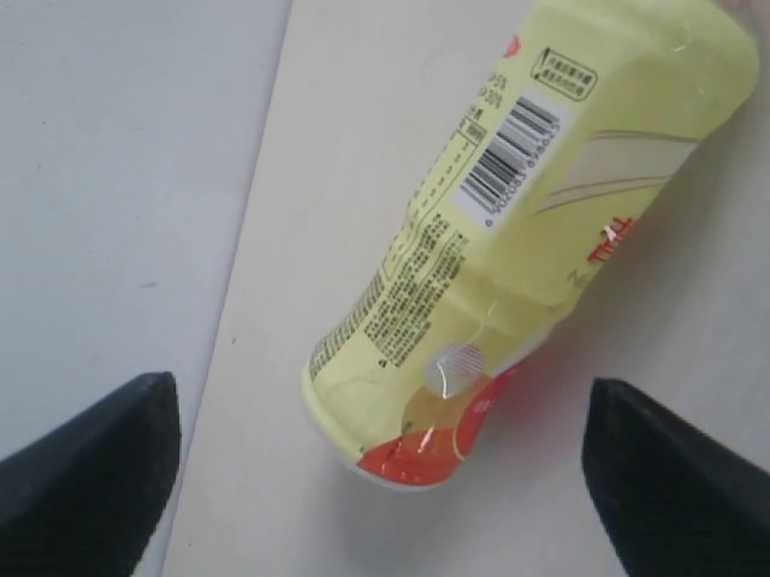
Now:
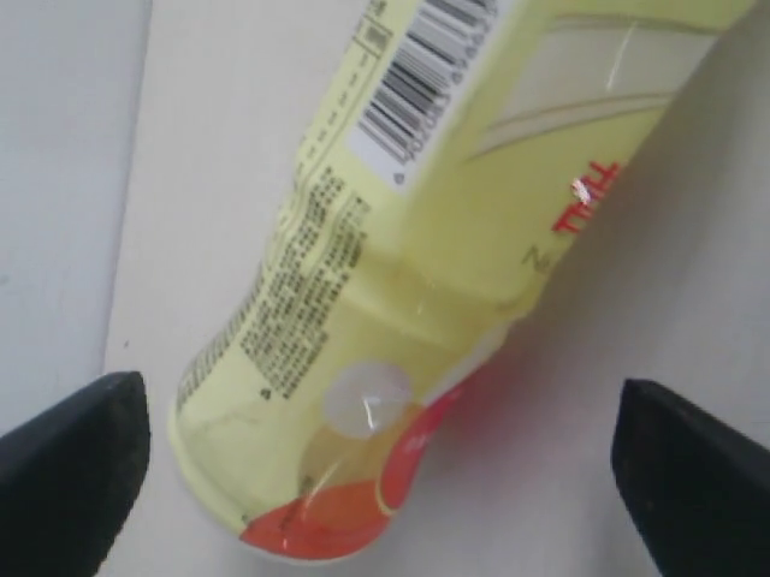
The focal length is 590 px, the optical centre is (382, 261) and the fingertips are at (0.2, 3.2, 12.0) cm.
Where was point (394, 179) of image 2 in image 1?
[485, 223]
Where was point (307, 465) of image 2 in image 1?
[408, 414]
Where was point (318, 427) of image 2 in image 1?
[418, 387]
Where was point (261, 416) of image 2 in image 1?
[378, 379]
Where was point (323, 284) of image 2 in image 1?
[430, 289]
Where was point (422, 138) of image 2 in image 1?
[506, 199]
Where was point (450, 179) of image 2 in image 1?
[523, 225]
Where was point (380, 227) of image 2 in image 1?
[474, 254]
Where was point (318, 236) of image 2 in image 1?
[428, 258]
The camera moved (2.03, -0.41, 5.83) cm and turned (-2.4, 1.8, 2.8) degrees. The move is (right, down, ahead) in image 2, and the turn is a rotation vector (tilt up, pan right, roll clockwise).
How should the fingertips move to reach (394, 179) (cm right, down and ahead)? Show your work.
In image 1: (485, 223)
Lens distortion: small
With the camera's turn undone = (485, 223) rotated by (2.4, -1.8, -2.8) degrees = (464, 194)
Shift in x = 464 − 394 = 70 px
Pixels from centre = 464 − 382 = 82 px
Depth = (focal length × move right − pixels from centre × move ahead) ÷ shift = (590 × 2.03 − 82 × 5.83) ÷ 70 = (1197.7 − 478.06) ÷ 70 = 719.64 ÷ 70 = 10.3 cm
Right of the camera = (x − centre x) × depth ÷ focal length = (394 − 382) × 10.3 ÷ 590 = 0.2 cm
Down from the camera = (y − centre y) × depth ÷ focal length = (179 − 261) × 10.3 ÷ 590 = -1.4 cm
Offset = (right, down, depth) − fingertips = (0.2, -1.4, 10.3) − (0.2, 3.2, 12.0) = (0.0, -4.6, -1.7) cm
Between the fingers? no
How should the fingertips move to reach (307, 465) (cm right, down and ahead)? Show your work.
In image 1: (408, 414)
Lens distortion: small
With the camera's turn undone = (408, 414) rotated by (2.4, -1.8, -2.8) degrees = (396, 387)
Shift in x = 396 − 307 = 89 px
Pixels from centre = 396 − 382 = 14 px
Depth = (focal length × move right − pixels from centre × move ahead) ÷ shift = (590 × 2.03 − 14 × 5.83) ÷ 89 = (1197.7 − 81.62) ÷ 89 = 1116.08 ÷ 89 = 12.5 cm
Right of the camera = (x − centre x) × depth ÷ focal length = (307 − 382) × 12.5 ÷ 590 = -1.6 cm
Down from the camera = (y − centre y) × depth ÷ focal length = (465 − 261) × 12.5 ÷ 590 = 4.3 cm
Offset = (right, down, depth) − fingertips = (-1.6, 4.3, 12.5) − (0.2, 3.2, 12.0) = (-1.8, 1.1, 0.5) cm
Between the fingers? maybe
